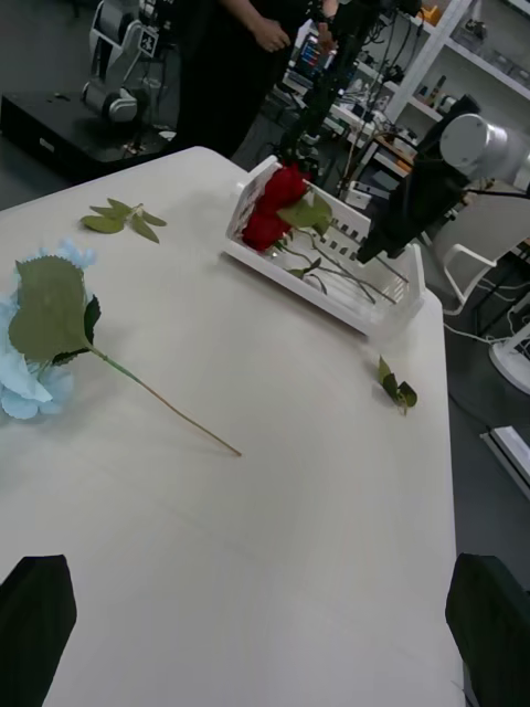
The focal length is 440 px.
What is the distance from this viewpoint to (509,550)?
1.750 metres

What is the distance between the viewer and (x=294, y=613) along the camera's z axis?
385 mm

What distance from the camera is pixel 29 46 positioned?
288.3cm

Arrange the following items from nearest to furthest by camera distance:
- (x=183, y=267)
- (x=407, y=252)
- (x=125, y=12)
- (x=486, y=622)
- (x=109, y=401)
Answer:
1. (x=486, y=622)
2. (x=109, y=401)
3. (x=183, y=267)
4. (x=407, y=252)
5. (x=125, y=12)

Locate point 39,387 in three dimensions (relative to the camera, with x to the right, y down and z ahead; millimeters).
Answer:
(-184, 27, 354)

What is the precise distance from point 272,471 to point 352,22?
994 mm

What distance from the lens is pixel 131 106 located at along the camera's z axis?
2.330m

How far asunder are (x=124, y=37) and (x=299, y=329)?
202.8 cm

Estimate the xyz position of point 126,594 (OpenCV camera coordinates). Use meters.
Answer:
(-0.107, 0.189, 0.337)

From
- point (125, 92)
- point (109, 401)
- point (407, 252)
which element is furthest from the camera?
point (125, 92)

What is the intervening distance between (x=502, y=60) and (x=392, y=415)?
4693mm

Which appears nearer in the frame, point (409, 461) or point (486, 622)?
point (486, 622)

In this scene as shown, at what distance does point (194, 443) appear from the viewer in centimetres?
46.3

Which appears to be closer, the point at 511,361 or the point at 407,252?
the point at 407,252

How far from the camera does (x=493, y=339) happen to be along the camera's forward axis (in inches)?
122.86

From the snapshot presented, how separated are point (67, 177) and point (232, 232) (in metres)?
1.780

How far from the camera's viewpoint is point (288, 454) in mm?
513

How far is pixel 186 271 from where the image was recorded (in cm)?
67.9

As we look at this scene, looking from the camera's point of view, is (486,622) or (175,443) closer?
(486,622)

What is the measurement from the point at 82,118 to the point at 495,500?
2761 mm

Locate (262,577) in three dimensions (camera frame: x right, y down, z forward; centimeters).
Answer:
(0.0, 20.5, 39.6)

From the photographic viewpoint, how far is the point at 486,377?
9.038 feet

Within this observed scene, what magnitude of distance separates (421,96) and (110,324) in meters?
4.857
